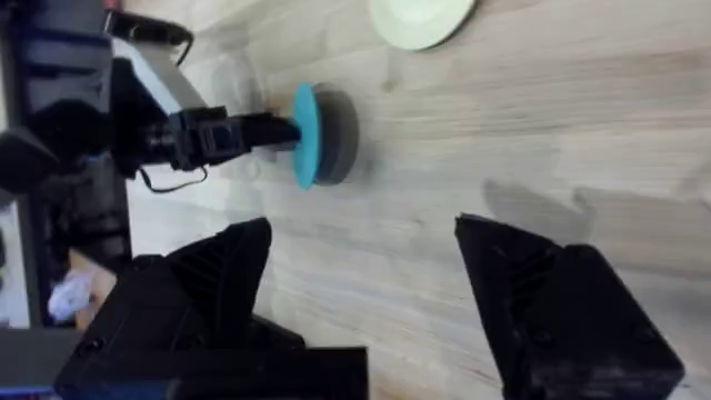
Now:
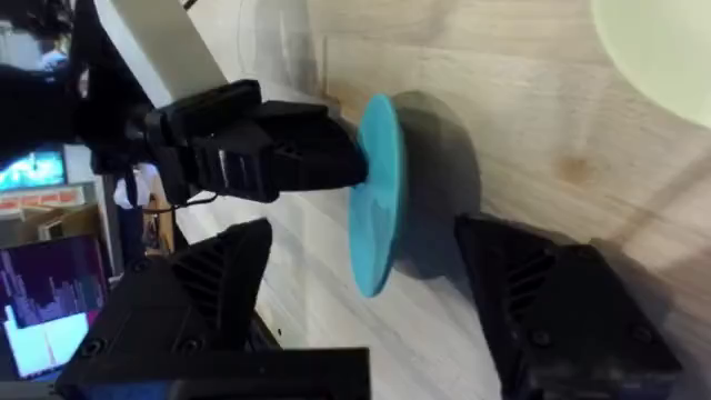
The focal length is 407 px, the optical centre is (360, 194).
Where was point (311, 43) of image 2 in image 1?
[256, 83]
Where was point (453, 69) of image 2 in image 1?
[334, 65]
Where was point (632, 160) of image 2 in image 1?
[404, 73]
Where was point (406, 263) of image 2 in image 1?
[331, 179]
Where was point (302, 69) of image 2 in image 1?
[251, 98]
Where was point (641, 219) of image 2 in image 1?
[412, 93]
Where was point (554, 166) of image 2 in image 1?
[381, 88]
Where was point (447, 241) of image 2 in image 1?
[348, 151]
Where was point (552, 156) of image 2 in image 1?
[380, 84]
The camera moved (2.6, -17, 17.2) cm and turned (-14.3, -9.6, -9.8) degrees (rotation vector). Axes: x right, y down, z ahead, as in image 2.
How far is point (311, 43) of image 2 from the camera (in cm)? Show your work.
Same point in image 1: (256, 83)
Lens distortion: small
Corrected for the turn = (256, 83) rotated by (14.3, 9.6, 9.8) degrees = (350, -44)
Parallax in y = -44 - 43 = -87 px
Pixels from centre = -44 - 194 = -238 px
Depth = (focal length * move down - pixels from centre * move ahead) / parallax = (407 * (-17) - (-238) * 17.2) / (-87) = (-6919 - (-4093.6)) / (-87) = -2825.4 / (-87) = 32.5 cm
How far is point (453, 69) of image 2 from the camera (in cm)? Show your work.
Same point in image 1: (334, 65)
Lens distortion: small
Corrected for the turn = (334, 65) rotated by (14.3, 9.6, 9.8) degrees = (438, -57)
Parallax in y = -57 - 69 = -126 px
Pixels from centre = -57 - 194 = -251 px
Depth = (focal length * move down - pixels from centre * move ahead) / parallax = (407 * (-17) - (-251) * 17.2) / (-126) = (-6919 - (-4317.2)) / (-126) = -2601.8 / (-126) = 20.6 cm
